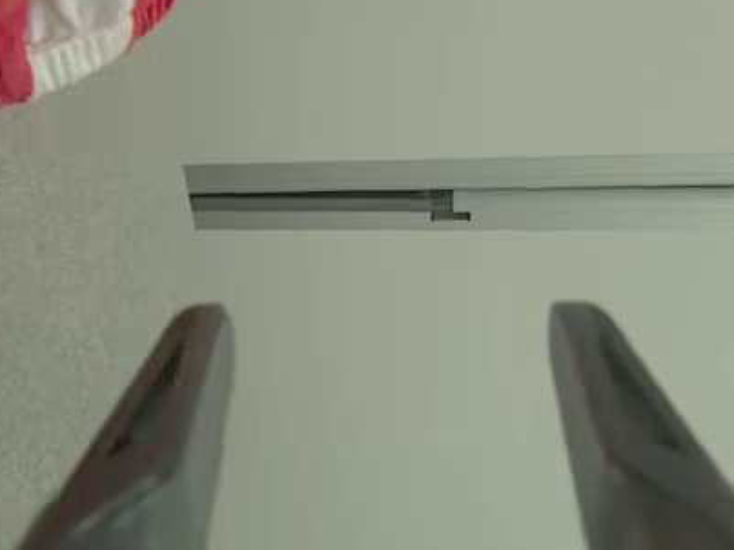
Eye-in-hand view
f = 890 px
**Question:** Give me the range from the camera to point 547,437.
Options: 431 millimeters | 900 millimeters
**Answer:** 900 millimeters

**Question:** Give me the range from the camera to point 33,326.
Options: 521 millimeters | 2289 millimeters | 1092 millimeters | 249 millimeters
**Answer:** 249 millimeters

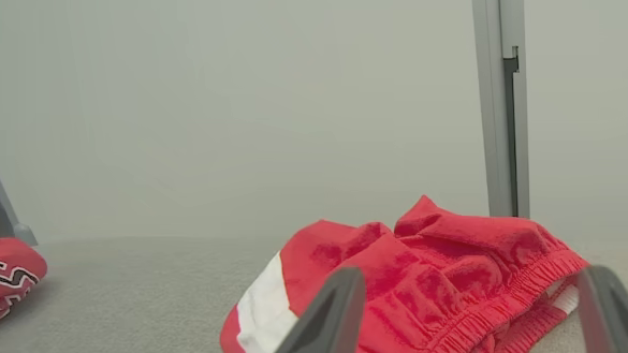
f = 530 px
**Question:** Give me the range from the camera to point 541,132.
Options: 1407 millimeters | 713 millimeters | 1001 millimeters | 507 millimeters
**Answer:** 713 millimeters

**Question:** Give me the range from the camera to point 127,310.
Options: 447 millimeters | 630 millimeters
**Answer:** 447 millimeters

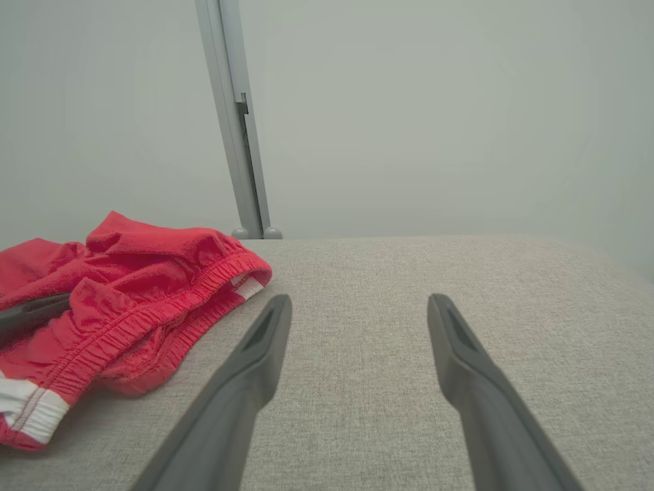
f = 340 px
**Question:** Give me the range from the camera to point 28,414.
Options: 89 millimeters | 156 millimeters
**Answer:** 156 millimeters

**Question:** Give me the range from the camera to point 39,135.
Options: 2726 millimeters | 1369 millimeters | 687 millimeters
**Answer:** 687 millimeters

